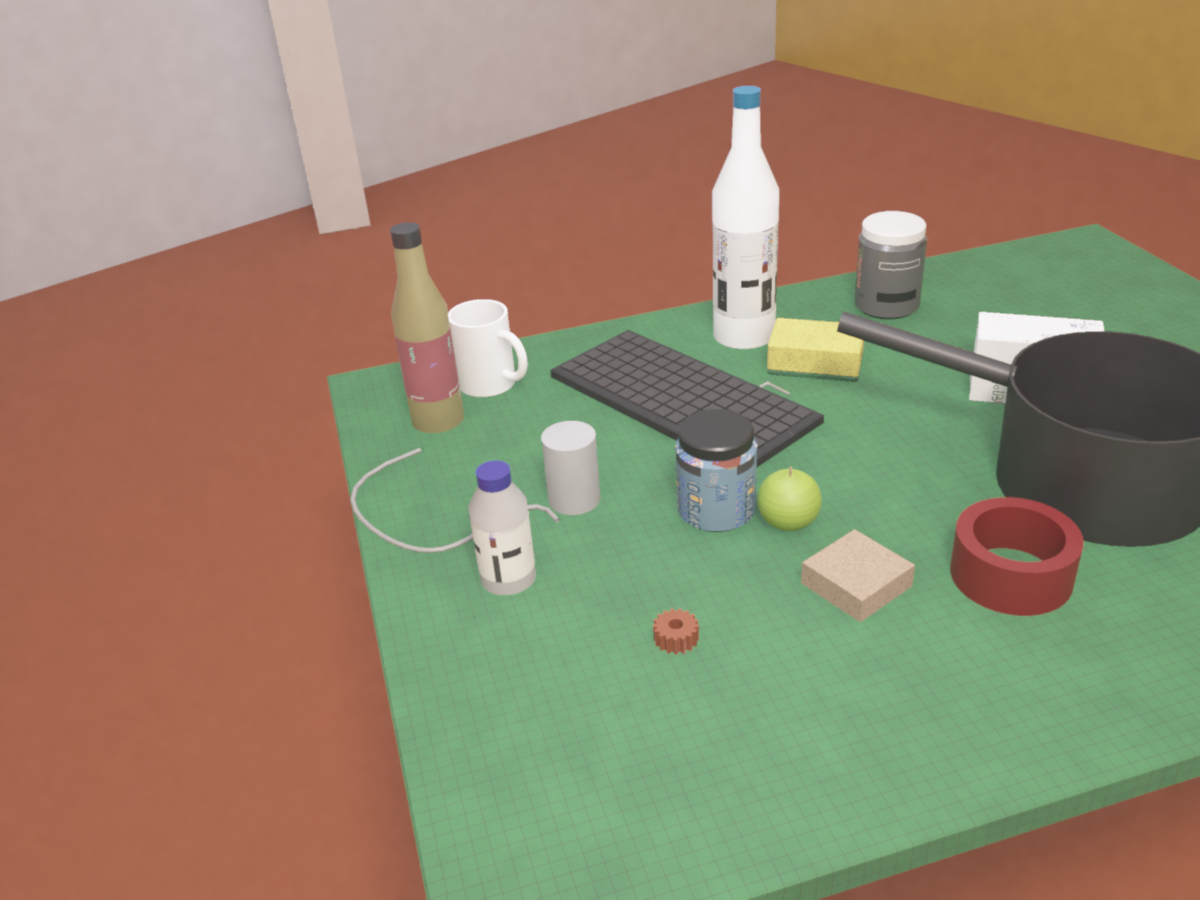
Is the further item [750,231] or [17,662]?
[17,662]

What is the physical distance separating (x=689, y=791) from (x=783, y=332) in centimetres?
63.5

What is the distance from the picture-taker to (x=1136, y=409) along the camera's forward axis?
1122 mm

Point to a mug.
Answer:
(485, 348)

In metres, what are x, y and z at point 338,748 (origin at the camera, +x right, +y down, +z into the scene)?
(-0.395, 0.451, 1.673)

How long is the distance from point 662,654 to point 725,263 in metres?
0.543

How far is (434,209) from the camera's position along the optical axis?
3452mm

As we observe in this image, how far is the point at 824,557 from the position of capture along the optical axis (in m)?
0.977

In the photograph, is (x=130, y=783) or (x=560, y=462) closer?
(x=560, y=462)

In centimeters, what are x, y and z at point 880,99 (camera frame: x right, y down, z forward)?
(103.1, -128.8, 406.6)

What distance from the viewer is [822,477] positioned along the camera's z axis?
1.119 meters

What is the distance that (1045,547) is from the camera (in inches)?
38.77

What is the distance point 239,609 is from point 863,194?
2247 millimetres

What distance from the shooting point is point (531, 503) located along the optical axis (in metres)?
1.114

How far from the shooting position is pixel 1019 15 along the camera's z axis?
12.011ft

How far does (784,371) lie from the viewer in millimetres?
1284

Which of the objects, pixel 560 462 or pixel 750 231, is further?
pixel 750 231

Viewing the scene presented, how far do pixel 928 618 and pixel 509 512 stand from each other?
1.212ft
